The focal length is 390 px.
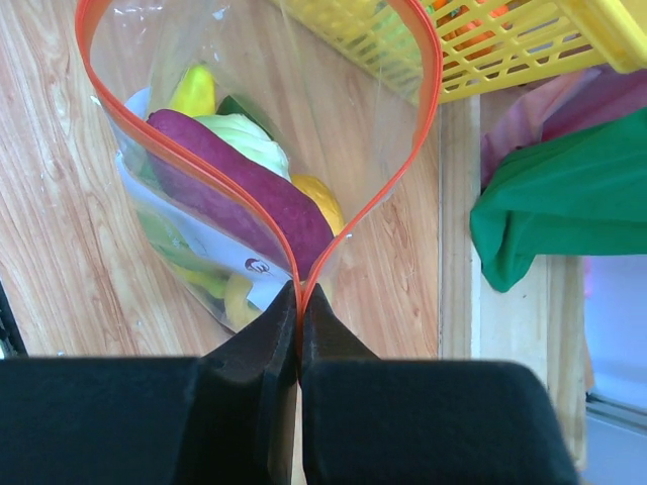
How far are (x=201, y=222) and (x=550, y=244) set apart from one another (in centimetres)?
46.7

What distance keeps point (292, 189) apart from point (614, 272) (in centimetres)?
64.7

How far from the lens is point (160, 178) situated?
17.0 centimetres

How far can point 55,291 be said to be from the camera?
0.30m

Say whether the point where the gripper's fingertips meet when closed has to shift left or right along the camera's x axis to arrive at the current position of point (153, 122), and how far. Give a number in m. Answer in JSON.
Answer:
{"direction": "left", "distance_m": 0.066}

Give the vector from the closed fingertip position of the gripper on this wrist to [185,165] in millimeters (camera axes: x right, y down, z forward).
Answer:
(-50, -51, 14)

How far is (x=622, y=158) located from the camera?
0.959 feet

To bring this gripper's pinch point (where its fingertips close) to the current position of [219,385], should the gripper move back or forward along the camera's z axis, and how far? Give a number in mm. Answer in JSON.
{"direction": "back", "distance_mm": 108}

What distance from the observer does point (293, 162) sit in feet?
1.33

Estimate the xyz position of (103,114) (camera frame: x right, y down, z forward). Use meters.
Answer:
(-0.180, -0.104, 0.324)

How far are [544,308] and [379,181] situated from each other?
0.35m

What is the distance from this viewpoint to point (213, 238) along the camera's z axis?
179 millimetres

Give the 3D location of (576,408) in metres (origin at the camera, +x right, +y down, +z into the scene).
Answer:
(0.370, 0.244, 0.561)

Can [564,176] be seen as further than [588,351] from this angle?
No

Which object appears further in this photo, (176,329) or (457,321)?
(457,321)

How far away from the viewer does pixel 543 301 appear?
0.59 m

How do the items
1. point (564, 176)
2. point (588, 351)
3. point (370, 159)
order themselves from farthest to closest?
point (588, 351) → point (370, 159) → point (564, 176)

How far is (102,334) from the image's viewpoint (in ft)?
1.05

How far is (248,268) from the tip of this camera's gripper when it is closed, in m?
0.04

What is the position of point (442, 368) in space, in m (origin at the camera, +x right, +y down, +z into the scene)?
(0.010, 0.011, 0.033)

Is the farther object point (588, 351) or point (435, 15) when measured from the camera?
point (588, 351)

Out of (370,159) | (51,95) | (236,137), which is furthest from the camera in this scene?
(370,159)

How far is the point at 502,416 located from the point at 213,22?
1.375ft

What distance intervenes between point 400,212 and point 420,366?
1.473 feet

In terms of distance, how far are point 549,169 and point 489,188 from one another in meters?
0.09

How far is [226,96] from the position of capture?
36.9 cm

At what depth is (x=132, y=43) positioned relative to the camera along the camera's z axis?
33.6 centimetres
